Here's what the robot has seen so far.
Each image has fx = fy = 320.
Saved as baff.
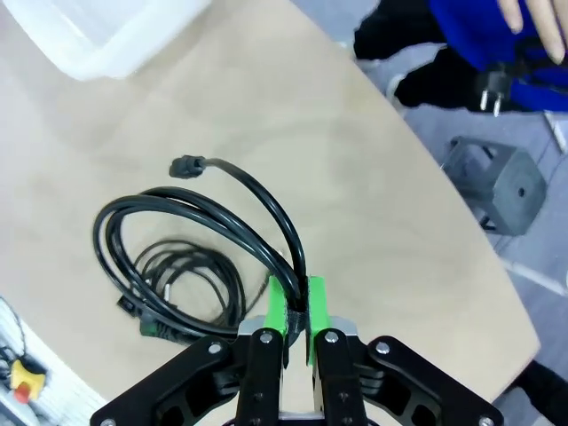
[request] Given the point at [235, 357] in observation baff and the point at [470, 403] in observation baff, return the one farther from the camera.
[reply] Probably the point at [235, 357] in observation baff.
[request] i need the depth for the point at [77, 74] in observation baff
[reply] 225 mm, roughly.
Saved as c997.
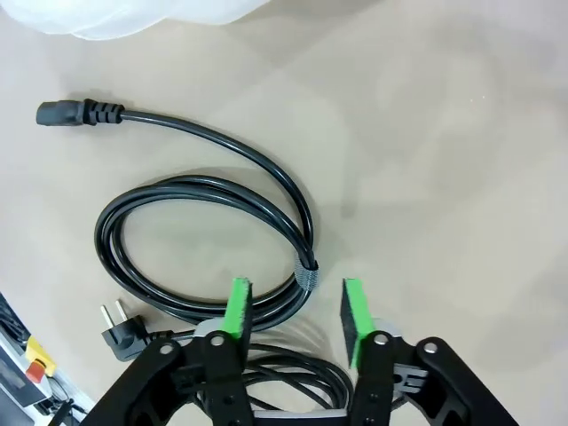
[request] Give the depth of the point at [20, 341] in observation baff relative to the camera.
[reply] About 518 mm from the camera.
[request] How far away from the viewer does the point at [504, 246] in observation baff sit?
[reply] 1409 mm from the camera.
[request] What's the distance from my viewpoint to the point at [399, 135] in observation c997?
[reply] Its depth is about 157 mm.
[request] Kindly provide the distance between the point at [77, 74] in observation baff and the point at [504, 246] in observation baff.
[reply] Looks like 1813 mm.
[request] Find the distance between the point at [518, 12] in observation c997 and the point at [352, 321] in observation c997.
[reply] ~190 mm
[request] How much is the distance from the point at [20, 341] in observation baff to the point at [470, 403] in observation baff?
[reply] Looks like 831 mm.
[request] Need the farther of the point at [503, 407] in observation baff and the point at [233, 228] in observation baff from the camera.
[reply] That's the point at [503, 407] in observation baff.
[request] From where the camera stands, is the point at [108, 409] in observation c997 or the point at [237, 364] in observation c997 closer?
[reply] The point at [108, 409] in observation c997, it seems.
